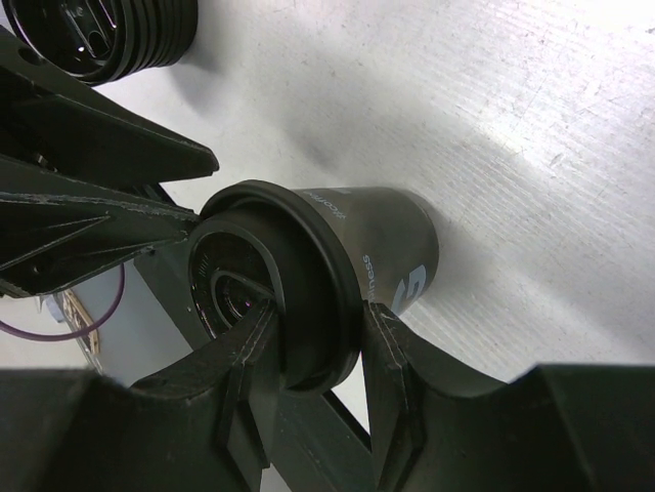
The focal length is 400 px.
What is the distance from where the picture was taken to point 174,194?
0.40 metres

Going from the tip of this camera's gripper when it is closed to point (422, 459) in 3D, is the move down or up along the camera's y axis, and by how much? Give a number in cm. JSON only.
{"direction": "down", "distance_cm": 1.7}

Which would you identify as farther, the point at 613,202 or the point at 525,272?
the point at 525,272

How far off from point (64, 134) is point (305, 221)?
0.380ft

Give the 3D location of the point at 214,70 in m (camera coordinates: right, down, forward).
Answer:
(-0.085, -0.134, 0.308)

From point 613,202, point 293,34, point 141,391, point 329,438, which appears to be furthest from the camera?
point 329,438

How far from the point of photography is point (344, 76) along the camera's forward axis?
22.7cm

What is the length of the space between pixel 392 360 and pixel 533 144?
126 millimetres

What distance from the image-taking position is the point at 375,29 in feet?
0.68

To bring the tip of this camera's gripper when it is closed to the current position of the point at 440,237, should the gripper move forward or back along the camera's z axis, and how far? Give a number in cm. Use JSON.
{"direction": "forward", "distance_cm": 6.0}

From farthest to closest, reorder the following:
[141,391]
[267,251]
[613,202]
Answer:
[613,202], [267,251], [141,391]

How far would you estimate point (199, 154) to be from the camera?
18.3 centimetres

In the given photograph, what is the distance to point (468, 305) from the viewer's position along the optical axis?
0.21 metres

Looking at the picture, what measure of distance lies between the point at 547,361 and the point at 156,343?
493mm

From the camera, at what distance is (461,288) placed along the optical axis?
0.21m

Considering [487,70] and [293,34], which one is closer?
[487,70]

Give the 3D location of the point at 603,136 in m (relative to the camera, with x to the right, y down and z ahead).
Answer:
(0.105, -0.041, 0.151)

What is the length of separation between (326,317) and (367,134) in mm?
126

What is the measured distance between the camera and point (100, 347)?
2.439ft

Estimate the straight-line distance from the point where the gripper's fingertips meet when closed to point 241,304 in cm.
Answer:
3.3

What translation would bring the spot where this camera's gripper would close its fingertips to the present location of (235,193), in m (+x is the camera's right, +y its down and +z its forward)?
(-0.031, -0.038, 0.005)

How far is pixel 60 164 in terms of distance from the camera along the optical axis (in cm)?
18.3

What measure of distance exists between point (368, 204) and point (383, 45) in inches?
3.54

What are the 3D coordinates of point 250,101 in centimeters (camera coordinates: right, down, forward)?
(-5.4, -10.2, 28.8)

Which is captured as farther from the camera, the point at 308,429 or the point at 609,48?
the point at 308,429

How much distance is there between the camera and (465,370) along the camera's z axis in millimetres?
83

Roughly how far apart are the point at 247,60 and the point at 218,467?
0.27m
